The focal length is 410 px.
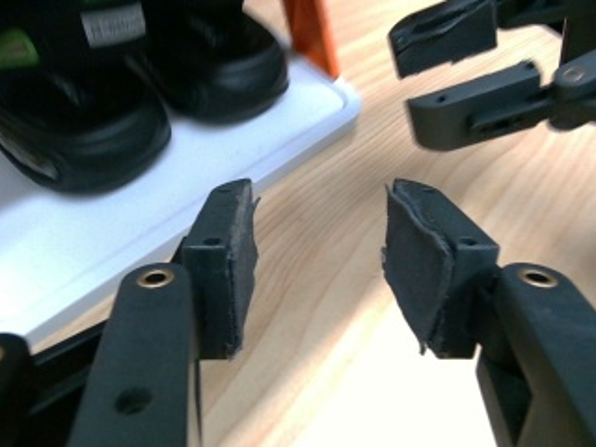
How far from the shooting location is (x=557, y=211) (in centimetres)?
26.1

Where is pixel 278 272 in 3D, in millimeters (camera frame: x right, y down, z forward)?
(-10, 24, 199)

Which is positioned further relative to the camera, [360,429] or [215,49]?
[215,49]

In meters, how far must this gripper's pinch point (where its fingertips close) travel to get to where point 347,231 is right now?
0.12

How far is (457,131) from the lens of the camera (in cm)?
13.9

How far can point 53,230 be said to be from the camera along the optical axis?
179 mm

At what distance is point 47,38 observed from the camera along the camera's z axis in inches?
6.06

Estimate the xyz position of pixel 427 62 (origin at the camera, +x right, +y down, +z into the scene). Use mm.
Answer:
(54, -67, 169)

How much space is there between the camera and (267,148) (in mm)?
227

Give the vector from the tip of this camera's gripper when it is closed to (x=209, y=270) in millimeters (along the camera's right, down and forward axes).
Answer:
(-20, 14, -32)

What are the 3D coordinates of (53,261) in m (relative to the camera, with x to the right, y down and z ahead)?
(-0.105, 0.016, 0.171)

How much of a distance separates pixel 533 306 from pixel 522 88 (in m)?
0.09

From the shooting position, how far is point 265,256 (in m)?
0.20

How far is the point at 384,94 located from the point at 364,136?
0.05 m

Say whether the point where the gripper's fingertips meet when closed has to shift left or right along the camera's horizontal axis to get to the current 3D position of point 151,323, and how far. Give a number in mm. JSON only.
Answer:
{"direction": "left", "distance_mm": 26}

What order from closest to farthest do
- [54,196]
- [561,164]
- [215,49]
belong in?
[54,196] < [215,49] < [561,164]

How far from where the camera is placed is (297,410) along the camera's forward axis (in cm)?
16.7

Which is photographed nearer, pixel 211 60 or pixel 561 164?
pixel 211 60

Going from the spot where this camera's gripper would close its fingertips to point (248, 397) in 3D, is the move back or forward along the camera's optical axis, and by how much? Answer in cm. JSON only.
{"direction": "forward", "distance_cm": 5.8}

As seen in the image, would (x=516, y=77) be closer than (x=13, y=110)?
Yes

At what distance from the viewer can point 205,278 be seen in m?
0.08

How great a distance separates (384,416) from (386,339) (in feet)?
0.11

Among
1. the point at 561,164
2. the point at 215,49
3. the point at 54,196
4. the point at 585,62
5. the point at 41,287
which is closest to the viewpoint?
the point at 585,62

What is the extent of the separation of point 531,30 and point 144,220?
0.40 meters

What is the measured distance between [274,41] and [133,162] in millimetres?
102

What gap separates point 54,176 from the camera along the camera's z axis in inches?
7.00

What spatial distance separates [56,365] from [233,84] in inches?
6.75
